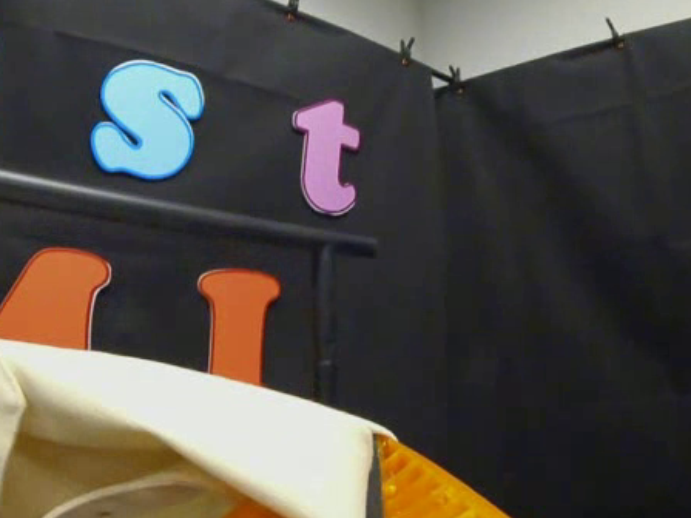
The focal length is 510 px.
In this image, the depth of the black rail at x=26, y=184 is roughly twenty-two centimetres.
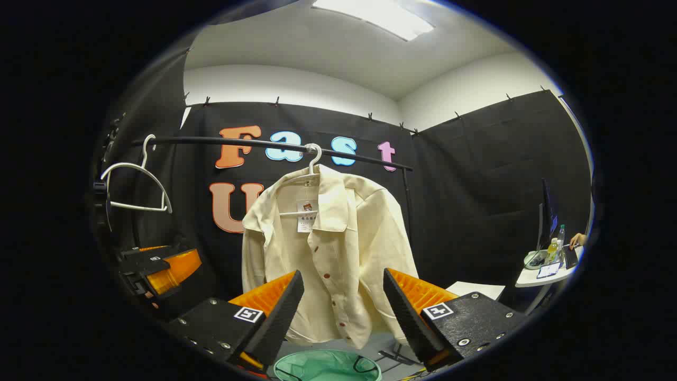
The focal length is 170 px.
In this image, the depth of the point at x=341, y=243 is roughly thirty-eight centimetres.
